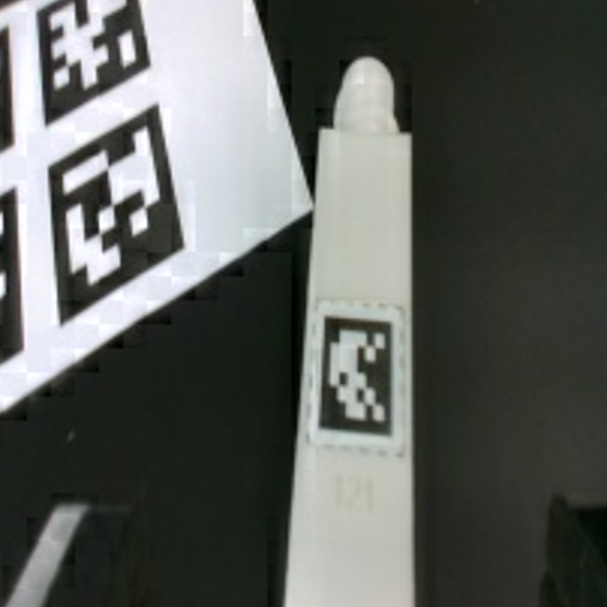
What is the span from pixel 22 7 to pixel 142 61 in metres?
0.071

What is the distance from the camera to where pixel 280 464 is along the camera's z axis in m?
0.157

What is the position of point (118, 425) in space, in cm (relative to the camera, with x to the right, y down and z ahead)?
(-6.4, 2.4, 16.7)

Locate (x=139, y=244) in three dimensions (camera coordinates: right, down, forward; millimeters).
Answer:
(-64, -13, 190)

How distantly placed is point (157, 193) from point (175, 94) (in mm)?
32

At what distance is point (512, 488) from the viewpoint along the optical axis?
0.147 m

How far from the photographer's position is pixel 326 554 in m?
0.117

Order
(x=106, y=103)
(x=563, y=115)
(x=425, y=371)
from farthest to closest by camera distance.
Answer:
(x=106, y=103), (x=563, y=115), (x=425, y=371)

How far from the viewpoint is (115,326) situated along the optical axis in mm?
179

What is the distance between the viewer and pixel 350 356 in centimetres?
13.3

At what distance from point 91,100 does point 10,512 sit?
0.347ft

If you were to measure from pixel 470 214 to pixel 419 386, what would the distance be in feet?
0.155

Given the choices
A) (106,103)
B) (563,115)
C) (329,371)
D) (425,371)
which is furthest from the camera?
(106,103)

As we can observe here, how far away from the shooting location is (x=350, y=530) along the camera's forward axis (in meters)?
0.118

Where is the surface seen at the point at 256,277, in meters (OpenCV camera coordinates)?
(-0.018, -0.005, 0.181)

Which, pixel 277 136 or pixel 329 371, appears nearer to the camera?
pixel 329 371

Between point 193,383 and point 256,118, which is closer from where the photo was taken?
point 193,383

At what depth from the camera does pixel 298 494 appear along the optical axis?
4.81 inches

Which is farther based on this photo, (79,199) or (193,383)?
(79,199)

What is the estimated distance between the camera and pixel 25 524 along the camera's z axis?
0.521 ft

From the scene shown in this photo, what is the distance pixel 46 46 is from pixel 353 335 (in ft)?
0.596

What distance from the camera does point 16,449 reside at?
0.167 m

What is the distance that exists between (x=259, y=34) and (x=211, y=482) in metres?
0.122
